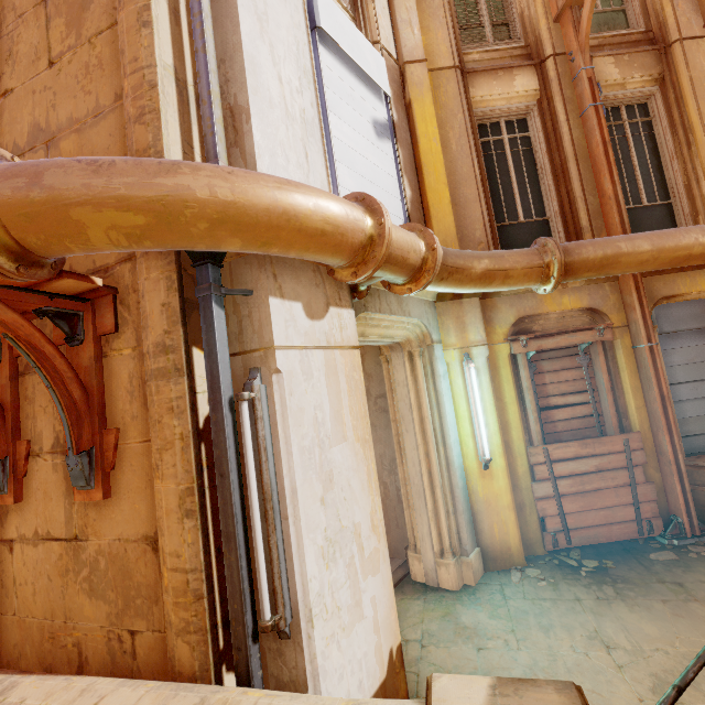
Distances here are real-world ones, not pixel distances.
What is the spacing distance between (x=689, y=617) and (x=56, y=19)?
8.33m

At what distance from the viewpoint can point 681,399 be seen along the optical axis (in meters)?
5.64

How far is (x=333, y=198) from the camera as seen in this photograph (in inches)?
99.5

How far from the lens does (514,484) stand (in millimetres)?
5246

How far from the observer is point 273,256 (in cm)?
269

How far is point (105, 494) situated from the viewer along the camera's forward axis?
2.60 meters

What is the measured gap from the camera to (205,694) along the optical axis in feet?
6.57

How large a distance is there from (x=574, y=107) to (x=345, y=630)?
8.00 m

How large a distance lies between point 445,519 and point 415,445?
1.02 meters

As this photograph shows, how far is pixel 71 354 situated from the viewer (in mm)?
2770

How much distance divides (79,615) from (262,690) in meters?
1.71

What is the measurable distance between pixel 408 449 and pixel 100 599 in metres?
3.58

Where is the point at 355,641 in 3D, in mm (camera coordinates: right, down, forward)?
(21, 2173, 2648)

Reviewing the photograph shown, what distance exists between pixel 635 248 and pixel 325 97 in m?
4.21

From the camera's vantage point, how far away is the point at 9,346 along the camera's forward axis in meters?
3.05

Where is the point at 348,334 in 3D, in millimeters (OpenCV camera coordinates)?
(-35, -166, 3221)

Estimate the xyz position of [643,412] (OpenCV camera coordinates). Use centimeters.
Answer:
(444, 91, 537)

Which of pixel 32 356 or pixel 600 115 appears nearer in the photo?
pixel 32 356

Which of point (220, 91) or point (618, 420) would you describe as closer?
point (220, 91)

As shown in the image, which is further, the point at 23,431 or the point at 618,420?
the point at 618,420

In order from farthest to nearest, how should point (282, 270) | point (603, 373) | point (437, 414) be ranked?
point (603, 373), point (437, 414), point (282, 270)

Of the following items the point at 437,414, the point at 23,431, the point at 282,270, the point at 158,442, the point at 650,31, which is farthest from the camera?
the point at 650,31

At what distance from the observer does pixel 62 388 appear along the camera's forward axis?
255 cm
